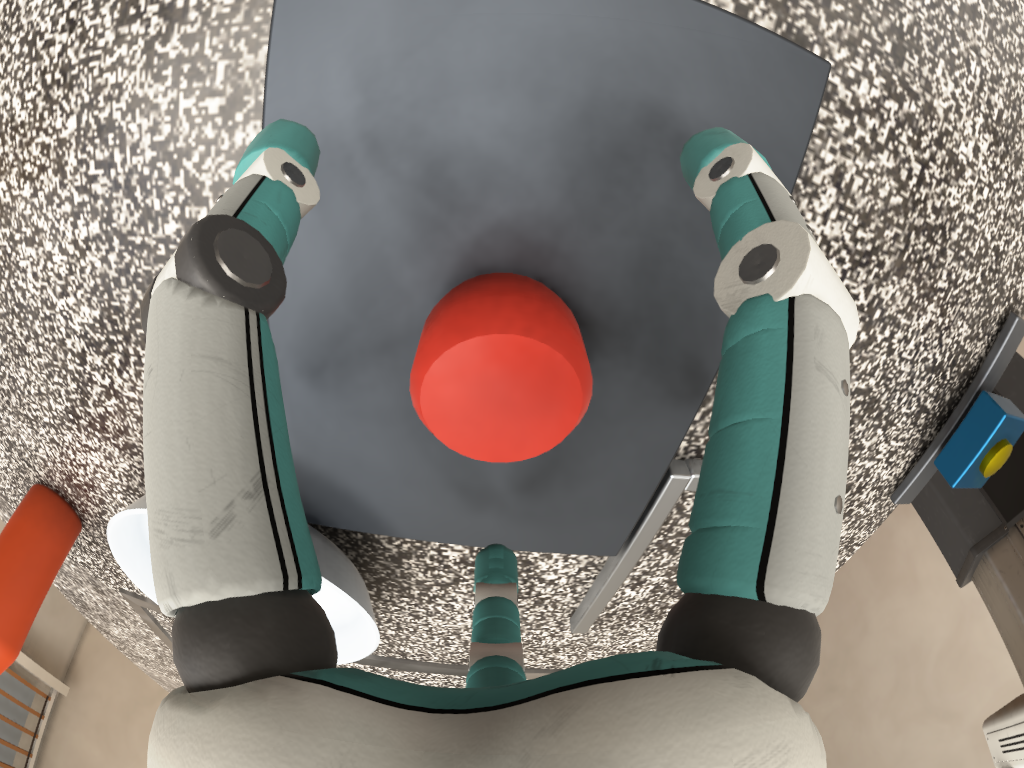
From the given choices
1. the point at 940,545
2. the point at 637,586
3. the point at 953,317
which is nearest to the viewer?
the point at 953,317

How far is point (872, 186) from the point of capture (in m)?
0.14

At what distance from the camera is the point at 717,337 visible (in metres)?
0.17

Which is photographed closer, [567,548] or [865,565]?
[567,548]

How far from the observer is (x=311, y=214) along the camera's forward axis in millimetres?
139

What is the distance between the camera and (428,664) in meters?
0.38

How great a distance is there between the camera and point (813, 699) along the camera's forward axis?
5.730 ft

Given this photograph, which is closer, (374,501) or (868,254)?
(868,254)

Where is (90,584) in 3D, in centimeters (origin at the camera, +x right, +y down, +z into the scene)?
(-47.8, 22.8, 35.0)

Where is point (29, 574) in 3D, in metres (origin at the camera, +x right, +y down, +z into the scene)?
(-0.358, 0.141, 0.197)

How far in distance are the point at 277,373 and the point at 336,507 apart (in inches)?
7.44

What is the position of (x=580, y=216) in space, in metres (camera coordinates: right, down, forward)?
(0.022, -0.053, 0.143)

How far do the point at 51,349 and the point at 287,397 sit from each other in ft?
0.56

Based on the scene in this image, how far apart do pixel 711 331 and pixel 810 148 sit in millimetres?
83

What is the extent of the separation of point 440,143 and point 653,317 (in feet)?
0.31

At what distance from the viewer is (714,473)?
0.162 ft

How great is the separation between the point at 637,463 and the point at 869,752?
2533mm

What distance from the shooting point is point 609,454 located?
0.20 metres

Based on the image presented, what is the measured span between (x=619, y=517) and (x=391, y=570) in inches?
5.99

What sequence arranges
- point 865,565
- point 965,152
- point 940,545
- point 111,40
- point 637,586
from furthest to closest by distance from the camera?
point 865,565, point 940,545, point 637,586, point 965,152, point 111,40

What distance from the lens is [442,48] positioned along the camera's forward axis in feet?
0.36

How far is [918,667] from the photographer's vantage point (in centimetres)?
121.3
